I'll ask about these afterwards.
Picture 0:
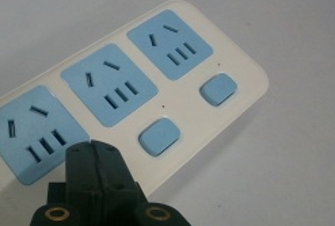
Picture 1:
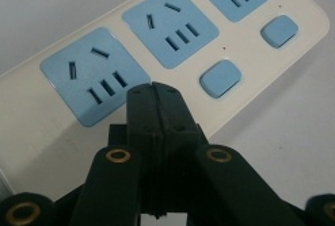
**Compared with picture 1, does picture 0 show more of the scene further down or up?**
up

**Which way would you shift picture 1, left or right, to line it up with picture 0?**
left

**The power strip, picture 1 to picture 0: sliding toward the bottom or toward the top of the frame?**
toward the bottom

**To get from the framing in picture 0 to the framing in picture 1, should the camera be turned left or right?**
left

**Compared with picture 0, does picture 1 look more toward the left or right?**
left

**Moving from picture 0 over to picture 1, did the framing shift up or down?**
down

